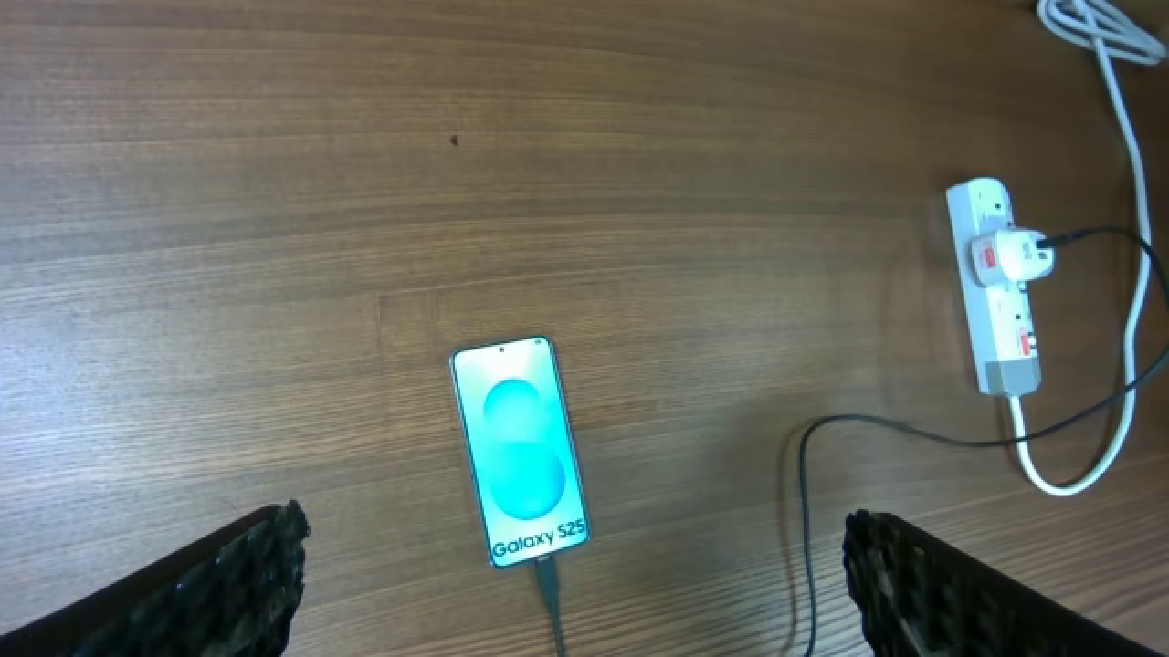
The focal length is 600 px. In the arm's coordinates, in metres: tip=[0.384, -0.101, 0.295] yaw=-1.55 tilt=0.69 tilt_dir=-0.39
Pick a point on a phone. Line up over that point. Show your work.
Phone: pixel (508, 393)
Going straight down, the gripper lands at: (433, 457)
Error right in the picture ~ 0.047 m
Error up in the picture ~ 0.043 m
Picture right, in the arm's axes = (cos(yaw), sin(yaw)) = (cos(-1.55), sin(-1.55)) = (0.021, -1.000)
Picture up, in the arm's axes = (-sin(yaw), cos(yaw)) = (1.000, 0.021)
Move = error right * picture right + error up * picture up = 0.047 * (0.021, -1.000) + 0.043 * (1.000, 0.021) = (0.044, -0.046) m
Goal = tip + move = (0.384, -0.101) + (0.044, -0.046) = (0.428, -0.147) m
Distance to move = sqrt(0.044**2 + (-0.046)**2) = 0.064 m
Lined up before the move (within 0.02 m)? 0.064 >= 0.02, so no
